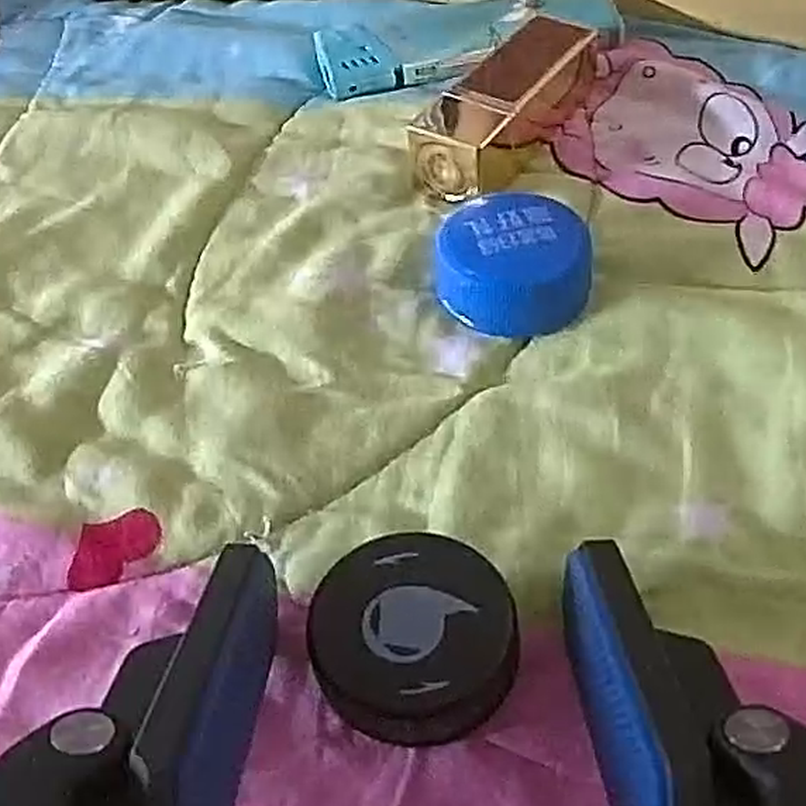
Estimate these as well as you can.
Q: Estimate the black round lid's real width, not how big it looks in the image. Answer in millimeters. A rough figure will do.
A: 29
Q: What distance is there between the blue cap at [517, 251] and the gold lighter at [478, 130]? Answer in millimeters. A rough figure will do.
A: 35
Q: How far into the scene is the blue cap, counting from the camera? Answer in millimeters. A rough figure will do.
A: 158
